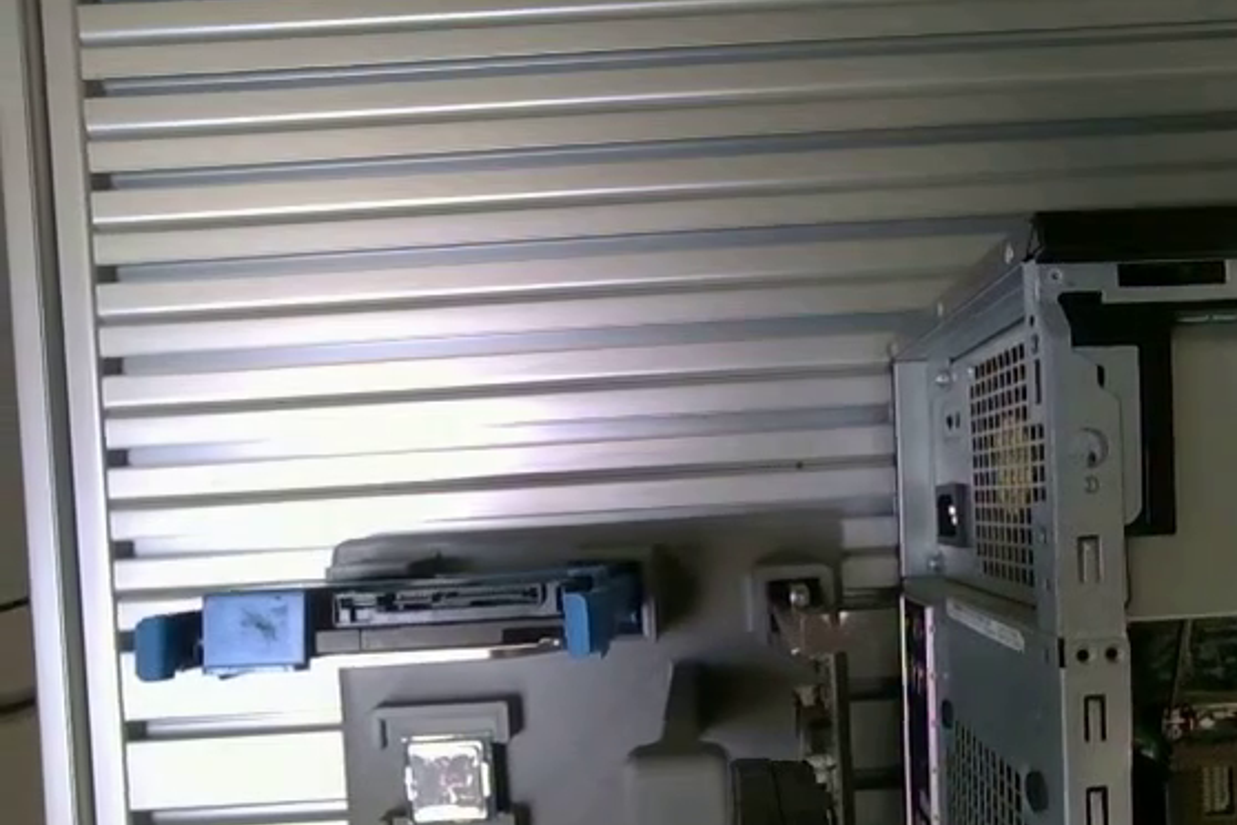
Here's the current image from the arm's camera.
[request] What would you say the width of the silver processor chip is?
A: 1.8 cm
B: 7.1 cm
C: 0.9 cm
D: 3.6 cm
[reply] D: 3.6 cm
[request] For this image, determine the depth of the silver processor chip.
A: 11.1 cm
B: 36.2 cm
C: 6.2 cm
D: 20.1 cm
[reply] B: 36.2 cm
